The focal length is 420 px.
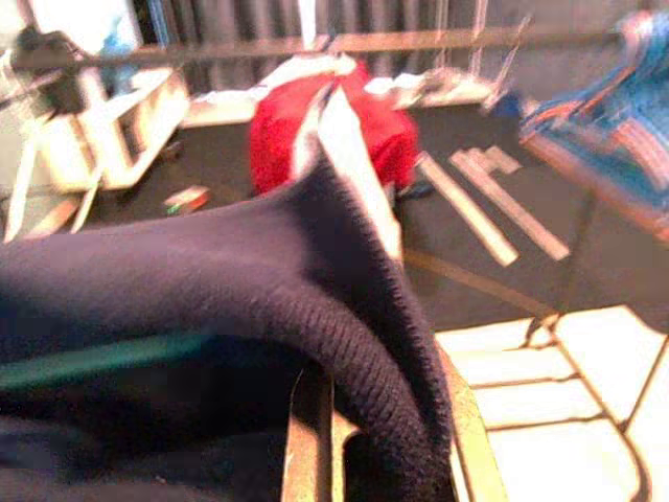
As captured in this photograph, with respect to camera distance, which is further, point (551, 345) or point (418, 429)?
point (551, 345)

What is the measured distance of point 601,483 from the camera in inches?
31.52

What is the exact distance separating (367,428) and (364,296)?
2.1cm

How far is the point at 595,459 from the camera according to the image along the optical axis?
830 mm

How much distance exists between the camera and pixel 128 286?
81mm

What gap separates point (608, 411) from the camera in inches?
35.14

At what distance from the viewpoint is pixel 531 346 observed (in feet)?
3.436

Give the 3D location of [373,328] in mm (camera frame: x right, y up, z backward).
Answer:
(7, -13, -71)

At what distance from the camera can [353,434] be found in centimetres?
6.4

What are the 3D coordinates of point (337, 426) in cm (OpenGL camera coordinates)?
(0.0, -2.6, -6.4)

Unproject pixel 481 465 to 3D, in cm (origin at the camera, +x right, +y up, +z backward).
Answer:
(2.1, -3.1, -6.1)

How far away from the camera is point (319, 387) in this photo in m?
0.069

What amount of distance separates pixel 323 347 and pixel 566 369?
109.2 centimetres

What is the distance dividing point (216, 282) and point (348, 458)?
1.43 inches

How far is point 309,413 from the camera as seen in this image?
0.217 feet

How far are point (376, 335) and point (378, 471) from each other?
0.021 metres

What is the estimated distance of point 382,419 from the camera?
0.209ft

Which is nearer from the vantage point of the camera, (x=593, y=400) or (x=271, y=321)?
(x=271, y=321)

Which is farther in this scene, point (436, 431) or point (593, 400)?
point (593, 400)

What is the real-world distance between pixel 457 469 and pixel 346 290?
0.032 metres

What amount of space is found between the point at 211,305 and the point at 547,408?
1.020 m
